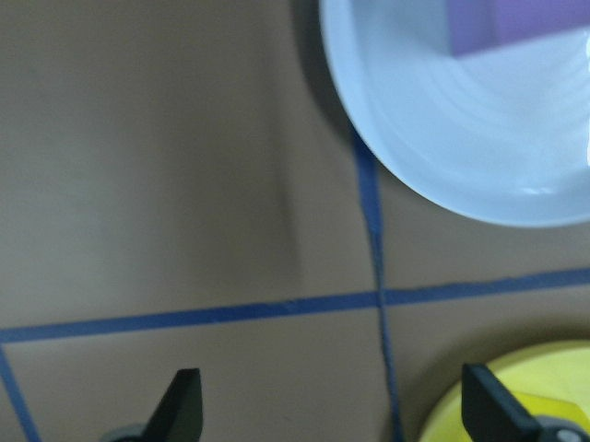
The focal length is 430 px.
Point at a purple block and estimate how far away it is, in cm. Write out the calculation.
Location: (480, 23)
Endpoints: (450, 27), (571, 27)
Size in the image = 571 − 450 = 121 px
True size ≈ 5.6 cm
Distance from the camera = focal length × true size ÷ size in the image = 430 × 5.6 ÷ 121 = 19.9 cm
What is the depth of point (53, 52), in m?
0.217
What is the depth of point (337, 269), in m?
0.246
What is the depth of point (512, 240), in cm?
23.6
